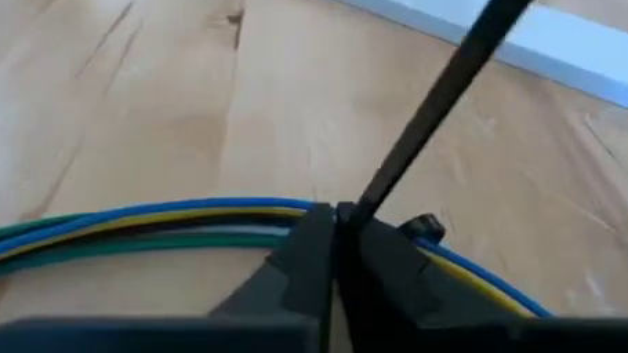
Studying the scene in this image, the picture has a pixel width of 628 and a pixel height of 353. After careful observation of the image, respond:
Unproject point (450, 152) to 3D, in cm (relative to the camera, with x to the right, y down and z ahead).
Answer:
(4.9, -0.9, 16.4)

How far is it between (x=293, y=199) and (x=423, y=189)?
0.148 feet

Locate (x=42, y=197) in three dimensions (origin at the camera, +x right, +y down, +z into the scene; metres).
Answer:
(-0.085, 0.007, 0.136)

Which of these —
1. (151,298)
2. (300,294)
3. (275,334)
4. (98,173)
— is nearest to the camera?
(275,334)

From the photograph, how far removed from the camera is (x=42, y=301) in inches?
4.46

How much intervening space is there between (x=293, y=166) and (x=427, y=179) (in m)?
0.046

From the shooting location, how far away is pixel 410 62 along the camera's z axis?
20.6 cm

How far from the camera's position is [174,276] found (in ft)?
0.399

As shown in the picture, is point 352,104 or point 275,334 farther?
point 352,104

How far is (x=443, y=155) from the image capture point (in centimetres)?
16.3

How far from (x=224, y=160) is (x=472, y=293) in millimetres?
107

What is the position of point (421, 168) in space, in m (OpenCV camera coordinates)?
(0.037, -0.003, 0.157)

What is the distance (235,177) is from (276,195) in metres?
0.016

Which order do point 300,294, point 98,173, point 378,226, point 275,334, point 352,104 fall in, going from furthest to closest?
point 352,104, point 98,173, point 378,226, point 300,294, point 275,334

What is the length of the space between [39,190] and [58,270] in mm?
33

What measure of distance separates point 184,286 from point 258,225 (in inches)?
1.08

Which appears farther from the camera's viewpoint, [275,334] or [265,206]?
[265,206]

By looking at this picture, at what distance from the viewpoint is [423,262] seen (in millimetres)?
74

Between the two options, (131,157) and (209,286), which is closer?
(209,286)

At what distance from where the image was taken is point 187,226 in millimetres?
131

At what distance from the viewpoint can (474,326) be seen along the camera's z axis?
40 millimetres

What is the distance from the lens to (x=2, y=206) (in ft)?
0.436

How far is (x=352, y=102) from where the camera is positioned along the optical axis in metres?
0.182
